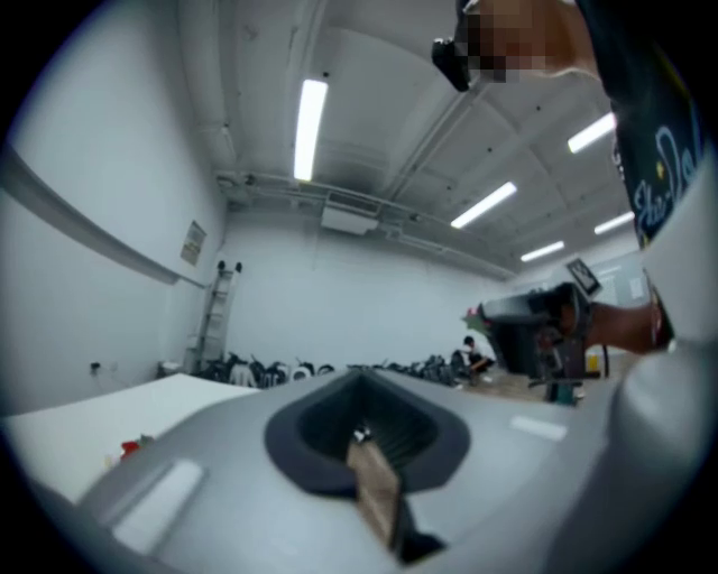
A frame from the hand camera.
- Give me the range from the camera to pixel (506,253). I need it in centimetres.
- ~521.0 centimetres.
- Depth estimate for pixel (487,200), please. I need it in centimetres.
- ~216.1 centimetres.
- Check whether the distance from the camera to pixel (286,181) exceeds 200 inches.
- No.
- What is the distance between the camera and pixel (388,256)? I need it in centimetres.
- ~374.7 centimetres.
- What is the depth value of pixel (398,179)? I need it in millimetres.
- ~2555 millimetres.
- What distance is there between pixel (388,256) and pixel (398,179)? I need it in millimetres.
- ~1640 millimetres.
